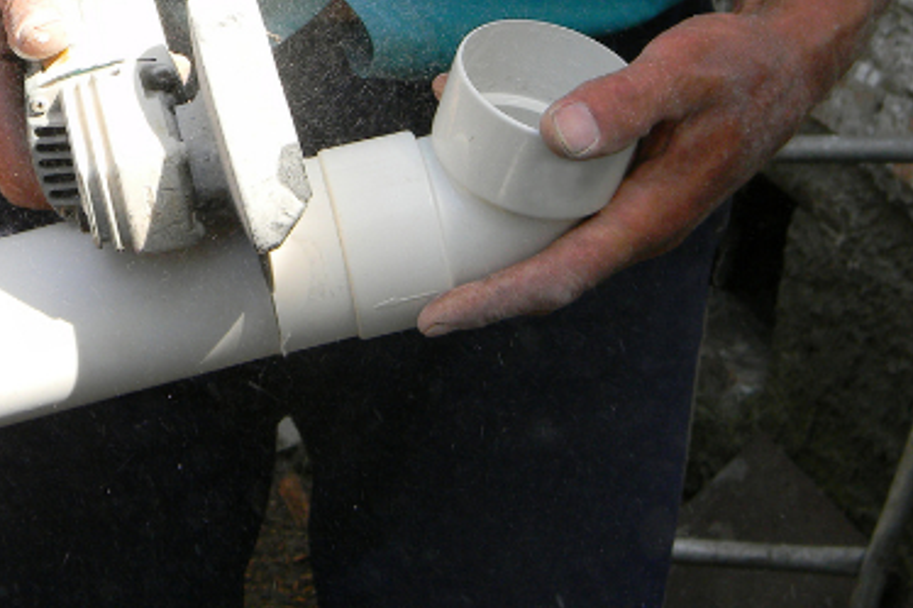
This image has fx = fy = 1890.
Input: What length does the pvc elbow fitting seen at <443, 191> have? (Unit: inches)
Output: 7.9 in
